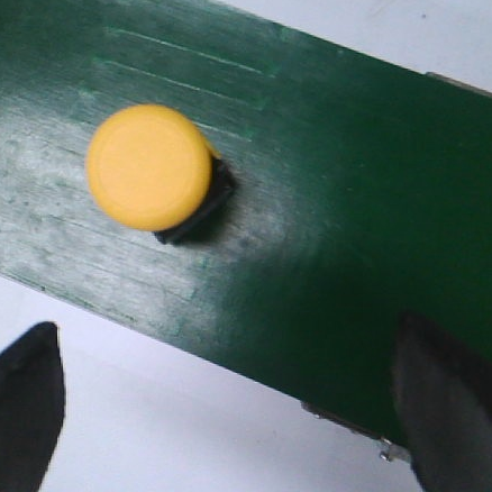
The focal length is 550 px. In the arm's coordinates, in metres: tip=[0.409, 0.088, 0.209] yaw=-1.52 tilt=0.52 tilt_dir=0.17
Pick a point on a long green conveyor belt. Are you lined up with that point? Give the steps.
Long green conveyor belt: pixel (399, 189)
Where the gripper would land: (256, 330)
Gap right in the image ~ 0.062 m
Gap up in the image ~ 0.057 m
Image right, in the arm's axes = (cos(yaw), sin(yaw)) = (cos(-1.52), sin(-1.52)) = (0.051, -0.999)
Image up, in the arm's axes = (-sin(yaw), cos(yaw)) = (0.999, 0.051)
Move = gap right * image right + gap up * image up = 0.062 * (0.051, -0.999) + 0.057 * (0.999, 0.051) = (0.060, -0.059) m
New position = tip + move = (0.409, 0.088) + (0.060, -0.059) = (0.469, 0.029) m
Distance to move = sqrt(0.060**2 + (-0.059)**2) = 0.084 m
Lined up (within 0.02 m)? 0.084 >= 0.02, so no
